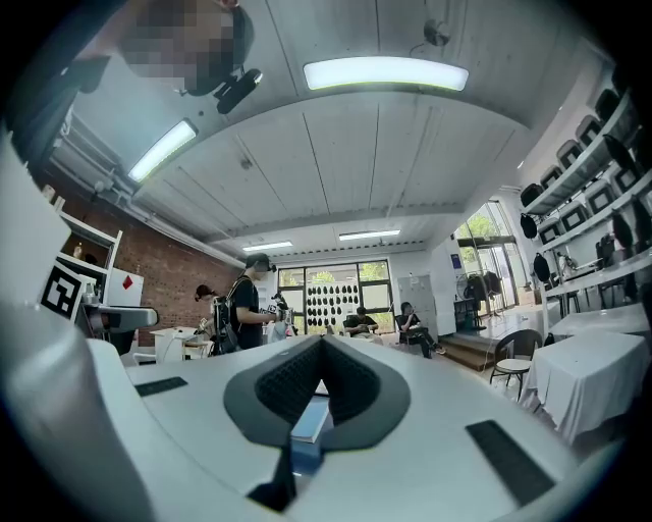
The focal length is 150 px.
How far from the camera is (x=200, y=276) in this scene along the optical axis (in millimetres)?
3172

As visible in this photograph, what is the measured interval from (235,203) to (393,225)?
10.666 ft

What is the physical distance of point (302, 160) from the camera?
1730 millimetres

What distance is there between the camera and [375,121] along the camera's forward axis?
1252mm

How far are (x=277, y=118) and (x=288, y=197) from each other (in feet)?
4.077

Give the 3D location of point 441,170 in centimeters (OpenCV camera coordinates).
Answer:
(171.4, -129.5, 177.0)

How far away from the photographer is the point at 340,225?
10.793ft

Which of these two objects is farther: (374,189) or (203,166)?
(374,189)

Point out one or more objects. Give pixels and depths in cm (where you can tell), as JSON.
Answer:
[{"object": "white-draped table", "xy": [591, 380]}, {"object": "notebook", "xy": [311, 417]}, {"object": "blue worktop", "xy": [302, 456]}, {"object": "chair", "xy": [514, 359]}, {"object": "person", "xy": [249, 302], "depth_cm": 115.9}]

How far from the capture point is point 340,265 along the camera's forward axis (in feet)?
15.660

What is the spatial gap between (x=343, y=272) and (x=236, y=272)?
338.4cm

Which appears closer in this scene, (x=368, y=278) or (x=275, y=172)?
(x=275, y=172)

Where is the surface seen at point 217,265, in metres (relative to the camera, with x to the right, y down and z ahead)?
(-2.974, 0.192, 3.752)

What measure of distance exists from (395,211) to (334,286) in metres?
2.822

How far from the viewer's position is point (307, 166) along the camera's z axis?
1827mm

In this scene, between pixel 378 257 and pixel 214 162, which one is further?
pixel 378 257

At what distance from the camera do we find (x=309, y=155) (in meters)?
1.667

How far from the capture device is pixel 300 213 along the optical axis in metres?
2.792
